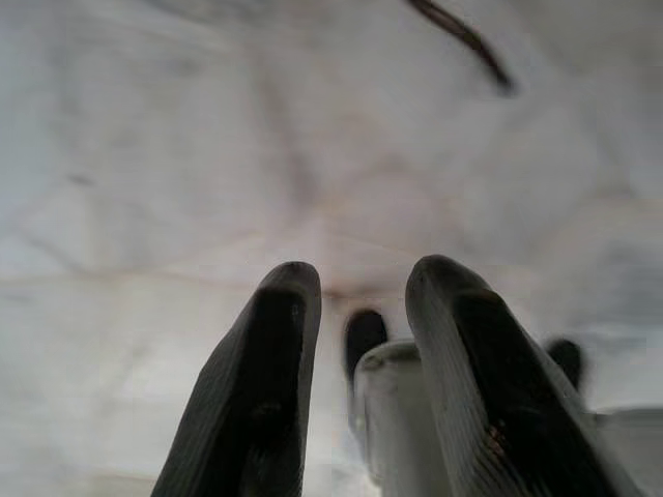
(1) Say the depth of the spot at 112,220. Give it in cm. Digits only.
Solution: 77.4
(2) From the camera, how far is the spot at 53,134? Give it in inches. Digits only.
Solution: 31.6
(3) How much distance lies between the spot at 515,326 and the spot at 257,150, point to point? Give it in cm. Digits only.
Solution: 74.1
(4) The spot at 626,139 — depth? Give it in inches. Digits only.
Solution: 30.7
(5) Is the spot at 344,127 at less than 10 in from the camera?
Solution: no
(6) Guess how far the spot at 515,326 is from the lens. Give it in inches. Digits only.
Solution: 2.9
